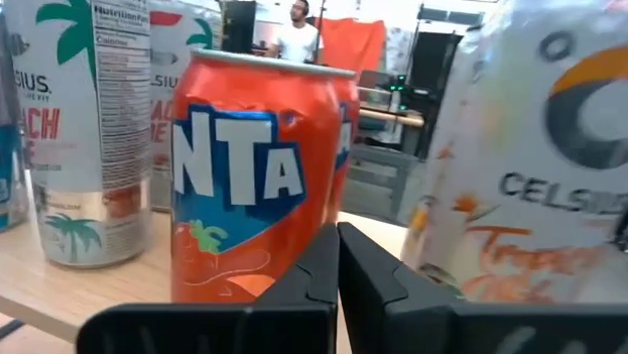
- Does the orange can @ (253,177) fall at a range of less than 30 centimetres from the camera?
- Yes
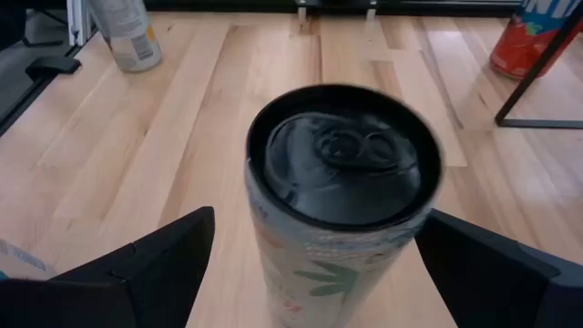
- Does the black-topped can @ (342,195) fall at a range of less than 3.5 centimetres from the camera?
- No
